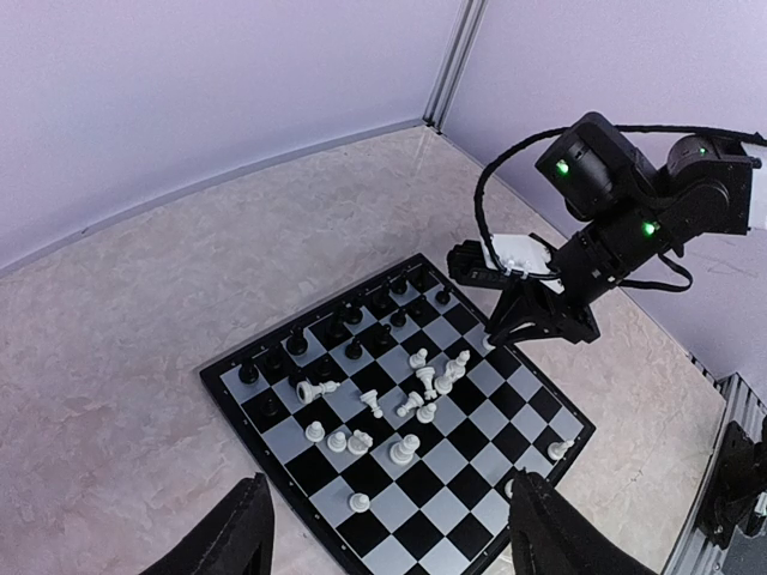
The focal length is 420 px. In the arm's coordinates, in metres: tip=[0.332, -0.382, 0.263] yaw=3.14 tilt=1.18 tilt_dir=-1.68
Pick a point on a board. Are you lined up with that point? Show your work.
Board: at (435, 520)
Spot straight below the gripper: (313, 561)
Error right in the image ~ 0.096 m
Error up in the image ~ 0.034 m
Image right, in the arm's axes = (cos(yaw), sin(yaw)) = (cos(3.14), sin(3.14)) = (-1.000, 0.002)
Image up, in the arm's axes = (-sin(yaw), cos(yaw)) = (-0.002, -1.000)
Move = error right * image right + error up * image up = 0.096 * (-1.000, 0.002) + 0.034 * (-0.002, -1.000) = (-0.096, -0.034) m
Goal = tip + move = (0.332, -0.382) + (-0.096, -0.034) = (0.236, -0.416) m
Length of the move = sqrt((-0.096)**2 + (-0.034)**2) = 0.102 m
Lined up (within 0.02 m)? 0.102 >= 0.02, so no
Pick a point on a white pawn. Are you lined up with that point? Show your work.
White pawn: at (403, 449)
Spot straight below the gripper: (313, 561)
Error right in the image ~ 0.063 m
Error up in the image ~ 0.087 m
Image right, in the arm's axes = (cos(yaw), sin(yaw)) = (cos(3.14), sin(3.14)) = (-1.000, 0.002)
Image up, in the arm's axes = (-sin(yaw), cos(yaw)) = (-0.002, -1.000)
Move = error right * image right + error up * image up = 0.063 * (-1.000, 0.002) + 0.087 * (-0.002, -1.000) = (-0.063, -0.087) m
Goal = tip + move = (0.332, -0.382) + (-0.063, -0.087) = (0.269, -0.469) m
Length of the move = sqrt((-0.063)**2 + (-0.087)**2) = 0.107 m
Lined up (within 0.02 m)? 0.107 >= 0.02, so no
